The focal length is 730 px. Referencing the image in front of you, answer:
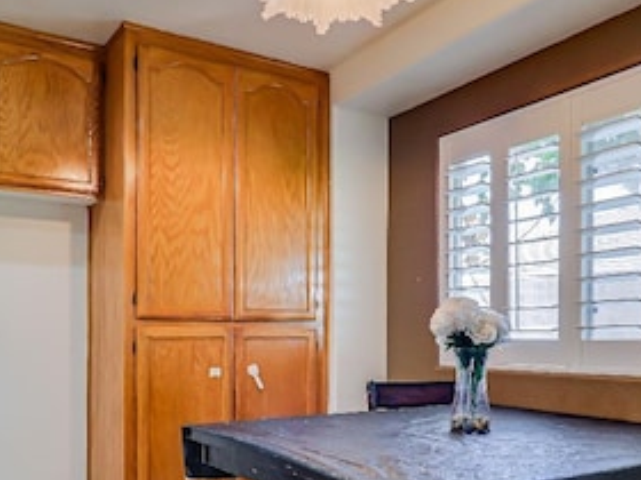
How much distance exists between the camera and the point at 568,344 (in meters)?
2.61

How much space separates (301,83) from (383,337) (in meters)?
1.32

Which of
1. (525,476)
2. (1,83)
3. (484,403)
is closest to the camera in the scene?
(525,476)

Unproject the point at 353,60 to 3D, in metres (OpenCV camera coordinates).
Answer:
(0.17, -0.83, 3.49)

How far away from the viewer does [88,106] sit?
342 cm

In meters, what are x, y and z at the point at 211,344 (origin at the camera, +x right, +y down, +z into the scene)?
(-0.47, 0.47, 3.30)

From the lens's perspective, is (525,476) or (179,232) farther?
(179,232)

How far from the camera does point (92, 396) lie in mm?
3488

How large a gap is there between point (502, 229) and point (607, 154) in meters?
0.59

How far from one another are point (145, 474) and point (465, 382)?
159 centimetres

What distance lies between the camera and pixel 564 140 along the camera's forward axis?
2701 mm

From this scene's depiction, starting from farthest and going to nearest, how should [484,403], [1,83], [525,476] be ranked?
[1,83]
[484,403]
[525,476]

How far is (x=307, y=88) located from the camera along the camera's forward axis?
12.1 ft

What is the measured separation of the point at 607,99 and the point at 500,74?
0.64m

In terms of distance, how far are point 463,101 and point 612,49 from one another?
853 millimetres

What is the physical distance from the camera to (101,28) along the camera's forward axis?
327cm

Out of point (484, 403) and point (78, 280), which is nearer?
point (484, 403)

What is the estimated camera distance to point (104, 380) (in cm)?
333

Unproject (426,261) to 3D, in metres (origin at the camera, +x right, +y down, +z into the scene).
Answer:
(0.51, 0.11, 3.44)

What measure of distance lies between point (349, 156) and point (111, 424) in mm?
1678

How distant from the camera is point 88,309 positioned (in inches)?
140

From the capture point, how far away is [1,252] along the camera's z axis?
3.43 metres
